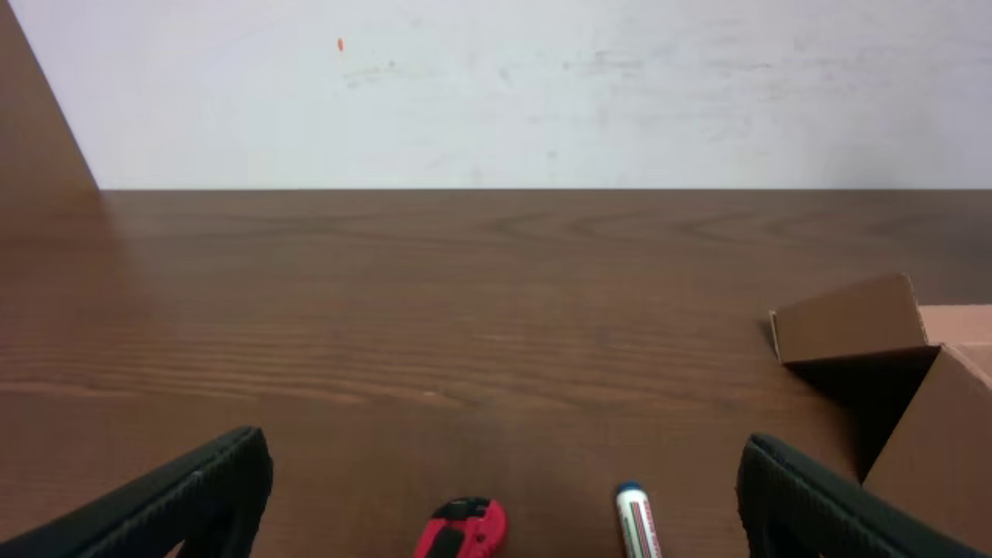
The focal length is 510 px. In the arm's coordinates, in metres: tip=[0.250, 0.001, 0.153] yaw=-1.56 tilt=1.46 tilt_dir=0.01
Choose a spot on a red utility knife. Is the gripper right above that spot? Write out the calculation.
Red utility knife: at (467, 526)
Spot straight below the gripper: below the picture
Error right in the picture ≈ -0.018 m
Error up in the picture ≈ 0.079 m
Picture right, in the arm's axes = (cos(yaw), sin(yaw)) = (cos(-1.56), sin(-1.56)) = (0.011, -1.000)
Picture up, in the arm's axes = (-sin(yaw), cos(yaw)) = (1.000, 0.011)
Move = error right × picture right + error up × picture up = -0.018 × (0.011, -1.000) + 0.079 × (1.000, 0.011) = (0.079, 0.019) m
New position = tip + move = (0.250, 0.001) + (0.079, 0.019) = (0.329, 0.020) m
Length of the move = √(0.079² + 0.019²) = 0.081 m
Lined up (within 0.02 m)? 0.081 ≥ 0.02, so no
